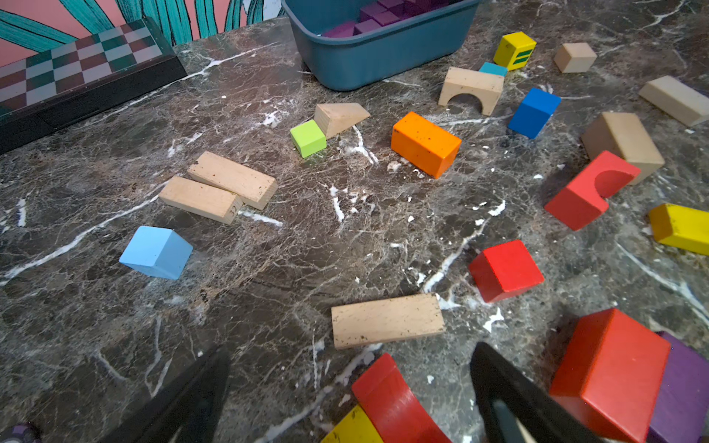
If the robot clears objects from right to left in the image, which does it pick first, the light blue block located at x=157, y=250 or the red arch?
the red arch
If the image were rotated 180 degrees, which side of the red arch would the light blue block located at x=157, y=250 be on, left or right?
right
Starting a slow upward pan at the bottom of the picture, which would a viewer see before the other: the red arch or the light blue block located at x=157, y=250?
the red arch
